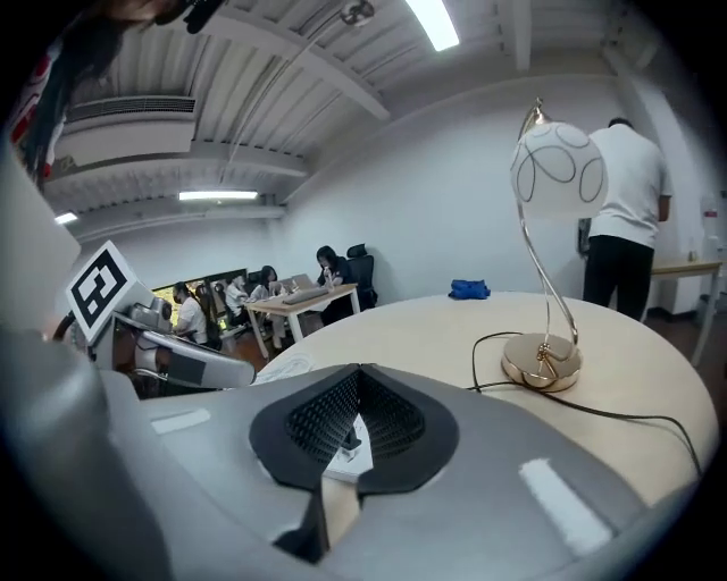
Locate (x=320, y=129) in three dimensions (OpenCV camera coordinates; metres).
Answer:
(-0.542, -1.913, 1.609)

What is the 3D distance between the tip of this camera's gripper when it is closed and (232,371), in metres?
0.108

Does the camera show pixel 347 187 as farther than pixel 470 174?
Yes

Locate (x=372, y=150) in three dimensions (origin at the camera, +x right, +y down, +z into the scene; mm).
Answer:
(71, -1496, 1578)

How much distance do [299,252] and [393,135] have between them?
218.2 centimetres

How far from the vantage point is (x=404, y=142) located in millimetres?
1355

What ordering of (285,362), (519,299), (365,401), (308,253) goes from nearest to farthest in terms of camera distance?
(365,401)
(285,362)
(519,299)
(308,253)

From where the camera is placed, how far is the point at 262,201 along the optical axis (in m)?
2.722

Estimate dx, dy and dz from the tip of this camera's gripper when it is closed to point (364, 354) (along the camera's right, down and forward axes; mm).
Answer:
(4, 110, 288)

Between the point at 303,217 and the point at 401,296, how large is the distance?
1.957 m

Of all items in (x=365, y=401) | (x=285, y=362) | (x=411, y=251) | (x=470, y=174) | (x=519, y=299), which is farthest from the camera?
(x=411, y=251)

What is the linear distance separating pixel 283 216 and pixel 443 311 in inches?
128.14

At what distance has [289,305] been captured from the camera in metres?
1.067

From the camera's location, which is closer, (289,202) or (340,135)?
(340,135)

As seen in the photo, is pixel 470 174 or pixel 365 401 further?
pixel 470 174

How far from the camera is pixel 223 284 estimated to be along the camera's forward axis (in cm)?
254.3

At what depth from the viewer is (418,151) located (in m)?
1.313

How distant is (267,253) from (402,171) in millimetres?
2957

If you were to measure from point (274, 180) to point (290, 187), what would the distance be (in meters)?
0.337

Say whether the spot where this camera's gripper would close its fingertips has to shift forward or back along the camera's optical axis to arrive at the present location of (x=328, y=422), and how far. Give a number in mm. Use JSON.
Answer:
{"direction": "back", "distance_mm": 32}

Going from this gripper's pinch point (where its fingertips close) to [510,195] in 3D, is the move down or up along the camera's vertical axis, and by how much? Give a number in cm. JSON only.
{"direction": "up", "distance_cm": 76.5}

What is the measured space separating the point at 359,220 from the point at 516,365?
1941 millimetres

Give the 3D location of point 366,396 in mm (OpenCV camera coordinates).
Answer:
(1, 69, 96)

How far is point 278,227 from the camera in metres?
3.036

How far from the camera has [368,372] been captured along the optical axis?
9.6 centimetres

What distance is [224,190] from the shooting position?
61.96 inches

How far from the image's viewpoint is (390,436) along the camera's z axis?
0.073 meters
